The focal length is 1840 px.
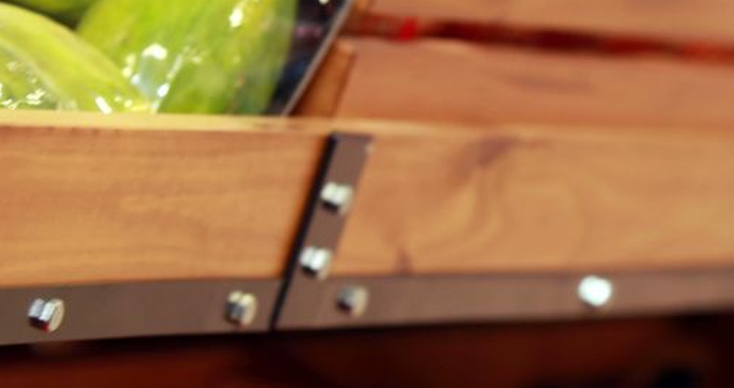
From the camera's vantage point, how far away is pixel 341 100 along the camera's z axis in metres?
1.46

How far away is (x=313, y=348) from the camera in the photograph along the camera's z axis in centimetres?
236

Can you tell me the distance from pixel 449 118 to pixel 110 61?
15.0 inches

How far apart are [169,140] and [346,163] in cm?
21

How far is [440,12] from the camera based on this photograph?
1.55 meters

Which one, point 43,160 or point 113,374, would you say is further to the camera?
point 113,374

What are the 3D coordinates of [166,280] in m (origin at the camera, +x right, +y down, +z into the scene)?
(-0.14, 0.06, 1.27)

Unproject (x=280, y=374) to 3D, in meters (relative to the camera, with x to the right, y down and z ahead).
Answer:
(-0.10, 0.20, 2.07)

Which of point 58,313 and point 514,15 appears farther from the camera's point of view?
point 514,15

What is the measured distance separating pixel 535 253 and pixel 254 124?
426mm

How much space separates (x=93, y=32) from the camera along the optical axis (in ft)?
4.47

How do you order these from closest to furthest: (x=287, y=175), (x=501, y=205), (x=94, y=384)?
1. (x=287, y=175)
2. (x=501, y=205)
3. (x=94, y=384)

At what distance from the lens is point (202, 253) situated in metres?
1.29

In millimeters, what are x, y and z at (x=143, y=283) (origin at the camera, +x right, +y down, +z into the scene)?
(-151, 61, 1252)

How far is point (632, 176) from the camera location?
1.72 metres

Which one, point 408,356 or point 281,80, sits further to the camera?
point 408,356

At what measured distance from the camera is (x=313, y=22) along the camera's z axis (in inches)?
55.7

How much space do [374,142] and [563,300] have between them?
1.18 ft

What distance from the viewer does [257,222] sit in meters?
1.32

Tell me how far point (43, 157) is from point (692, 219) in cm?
87

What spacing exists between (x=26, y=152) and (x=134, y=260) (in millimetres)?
153

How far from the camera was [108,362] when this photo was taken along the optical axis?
6.42ft

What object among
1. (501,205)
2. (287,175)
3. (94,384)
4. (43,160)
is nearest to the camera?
(43,160)
